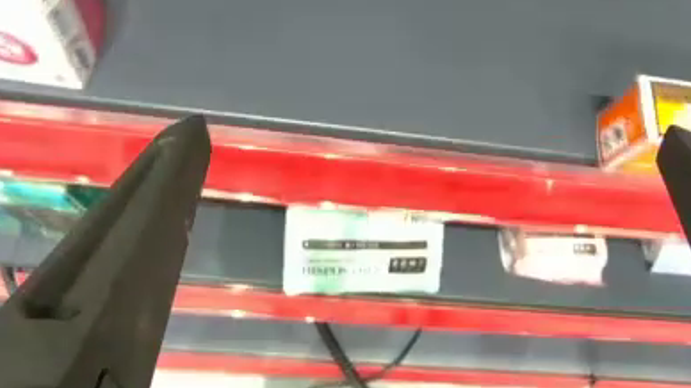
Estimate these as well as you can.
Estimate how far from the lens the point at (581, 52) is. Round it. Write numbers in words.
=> thirty-two centimetres
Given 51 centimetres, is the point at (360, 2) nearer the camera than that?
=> yes
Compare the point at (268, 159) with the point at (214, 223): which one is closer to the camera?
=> the point at (268, 159)
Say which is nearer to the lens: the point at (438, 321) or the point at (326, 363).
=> the point at (438, 321)
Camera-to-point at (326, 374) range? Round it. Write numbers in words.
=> one hundred six centimetres
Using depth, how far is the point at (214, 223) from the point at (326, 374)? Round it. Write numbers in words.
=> forty-eight centimetres
